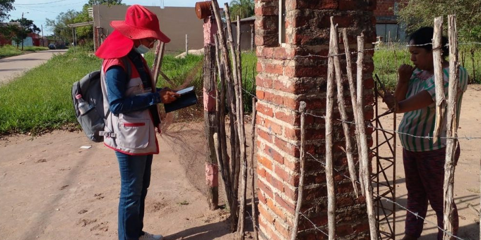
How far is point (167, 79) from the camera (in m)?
4.928
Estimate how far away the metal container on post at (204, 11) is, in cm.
348.6
